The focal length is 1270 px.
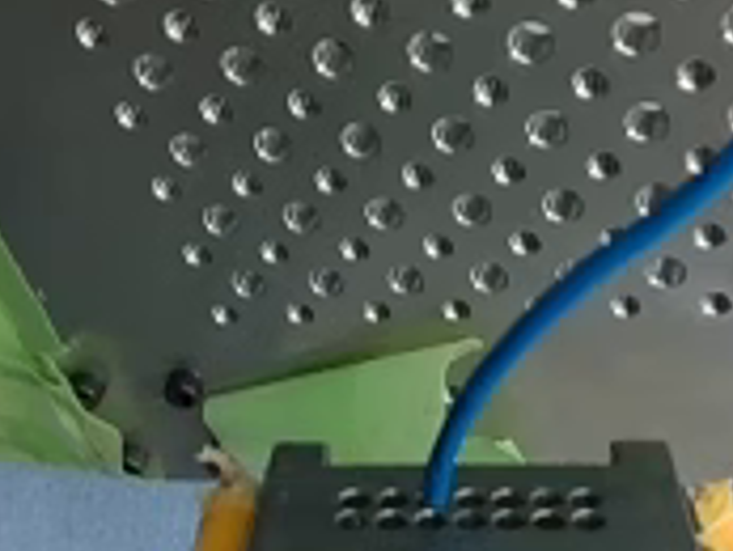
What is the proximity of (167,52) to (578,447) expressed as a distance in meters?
0.147

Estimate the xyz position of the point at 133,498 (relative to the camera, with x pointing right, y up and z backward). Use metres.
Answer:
(-0.074, -0.071, -0.408)

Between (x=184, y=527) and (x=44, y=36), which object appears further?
(x=184, y=527)

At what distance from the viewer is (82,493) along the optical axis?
1.356ft

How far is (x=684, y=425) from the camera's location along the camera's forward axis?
1.037ft

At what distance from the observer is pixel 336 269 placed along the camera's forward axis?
11.98 inches

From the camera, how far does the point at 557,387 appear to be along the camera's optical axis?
1.040 ft

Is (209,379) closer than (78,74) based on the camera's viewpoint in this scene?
No

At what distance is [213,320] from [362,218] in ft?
0.191

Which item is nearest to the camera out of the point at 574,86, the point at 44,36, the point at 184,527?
the point at 574,86

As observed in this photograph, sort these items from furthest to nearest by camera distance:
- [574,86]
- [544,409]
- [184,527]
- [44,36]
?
[184,527] > [544,409] > [44,36] > [574,86]

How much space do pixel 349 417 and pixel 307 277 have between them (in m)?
0.048

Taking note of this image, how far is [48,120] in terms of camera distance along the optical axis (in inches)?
11.54

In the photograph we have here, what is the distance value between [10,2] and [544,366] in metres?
0.147

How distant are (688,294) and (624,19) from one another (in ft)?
0.236

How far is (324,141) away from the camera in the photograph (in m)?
0.278

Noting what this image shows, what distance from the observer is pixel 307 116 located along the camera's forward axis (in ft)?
0.901

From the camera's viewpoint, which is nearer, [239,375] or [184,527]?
[239,375]

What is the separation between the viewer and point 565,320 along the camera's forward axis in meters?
0.300

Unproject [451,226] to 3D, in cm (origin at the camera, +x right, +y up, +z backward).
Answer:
(1.9, 1.1, -28.7)

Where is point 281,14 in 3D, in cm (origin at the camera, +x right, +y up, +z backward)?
(-1.7, 5.2, -26.1)

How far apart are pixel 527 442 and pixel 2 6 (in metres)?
0.167

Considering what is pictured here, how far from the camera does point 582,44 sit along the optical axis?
246 mm
